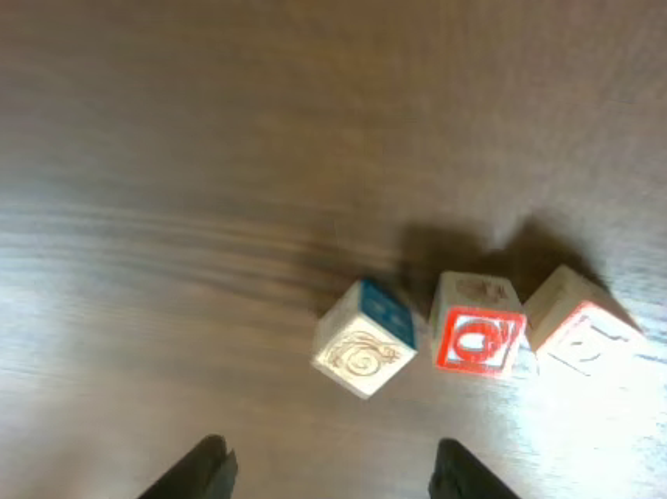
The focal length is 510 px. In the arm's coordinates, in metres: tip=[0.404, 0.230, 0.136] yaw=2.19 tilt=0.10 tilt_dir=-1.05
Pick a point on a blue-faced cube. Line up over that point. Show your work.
Blue-faced cube: pixel (366, 333)
Spot straight below the gripper: (363, 228)
Gap right in the image ~ 0.004 m
Gap up in the image ~ -0.035 m
Image right, in the arm's axes = (cos(yaw), sin(yaw)) = (cos(2.19), sin(2.19)) = (-0.580, 0.814)
Image up, in the arm's axes = (-sin(yaw), cos(yaw)) = (-0.814, -0.580)
Move = gap right * image right + gap up * image up = 0.004 * (-0.580, 0.814) + (-0.035) * (-0.814, -0.580) = (0.026, 0.024) m
New position = tip + move = (0.404, 0.230) + (0.026, 0.024) = (0.430, 0.254) m
Distance to move = sqrt(0.026**2 + 0.024**2) = 0.035 m
Lined up before the move (within 0.02 m)? 0.035 >= 0.02, so no
